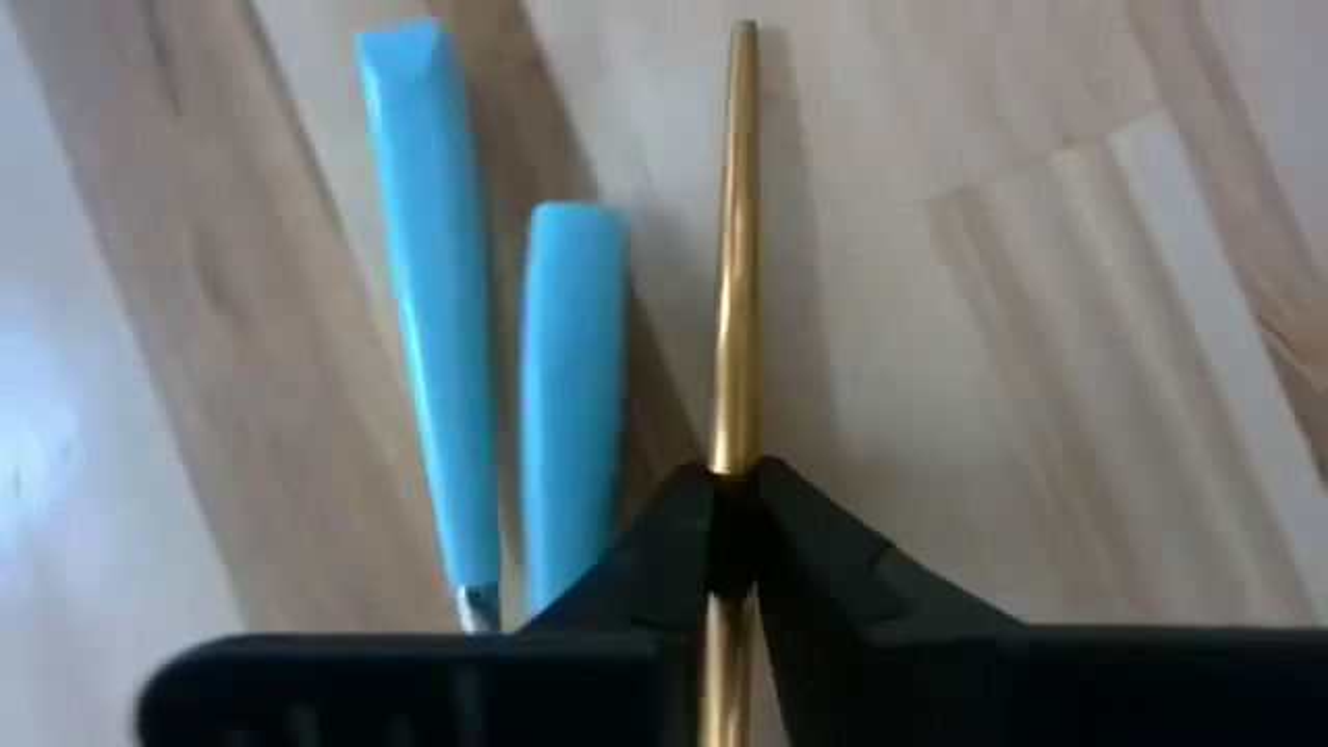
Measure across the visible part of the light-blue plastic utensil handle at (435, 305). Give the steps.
True span ~ 1.2 cm
Endpoints: (401, 311), (485, 298)
Span in pixels = sqrt((485 - 401)**2 + (311 - 298)**2) = 85 px
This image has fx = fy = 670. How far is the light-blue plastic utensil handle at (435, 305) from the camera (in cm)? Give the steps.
Depth = focal length * true span / span in pixels = 670 * 1.2 / 85 = 9.5 cm
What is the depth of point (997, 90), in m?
0.096
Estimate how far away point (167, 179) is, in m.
0.106
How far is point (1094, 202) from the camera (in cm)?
9.6
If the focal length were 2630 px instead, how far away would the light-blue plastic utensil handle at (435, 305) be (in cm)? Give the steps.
Depth = focal length * true span / span in pixels = 2630 * 1.2 / 85 = 37.1 cm
